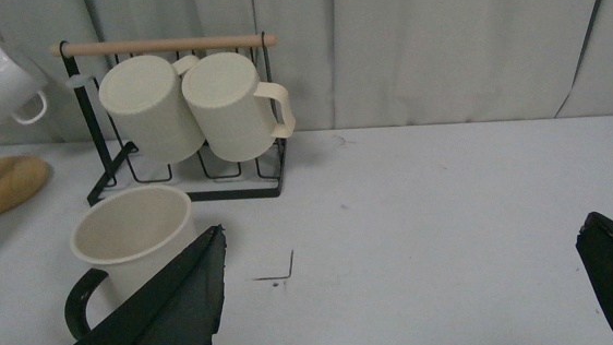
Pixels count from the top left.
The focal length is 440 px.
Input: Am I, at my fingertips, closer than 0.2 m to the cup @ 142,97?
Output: no
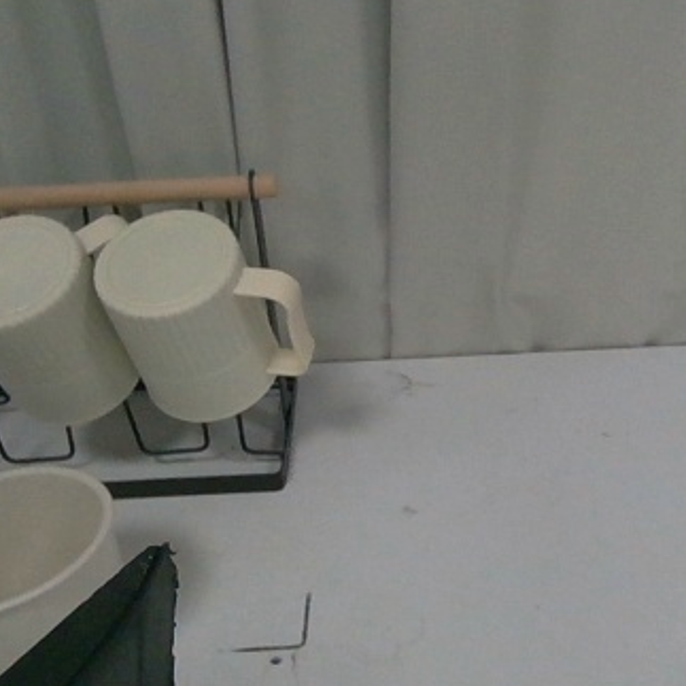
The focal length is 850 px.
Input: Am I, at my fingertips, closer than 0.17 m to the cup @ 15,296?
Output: no
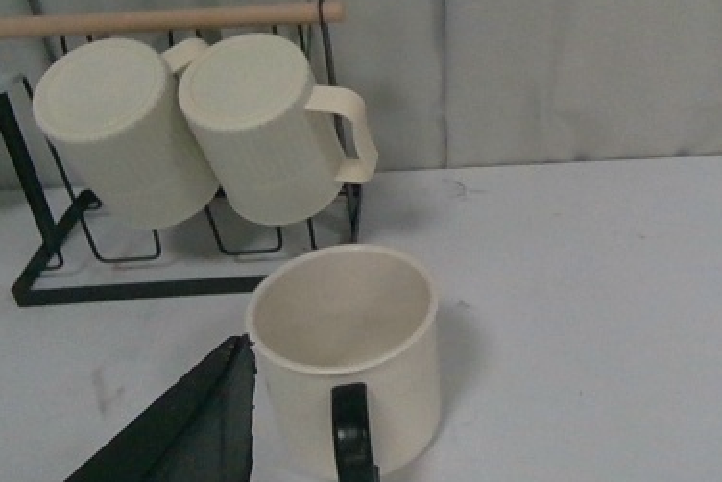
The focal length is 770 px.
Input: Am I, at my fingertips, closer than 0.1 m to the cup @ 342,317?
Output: no
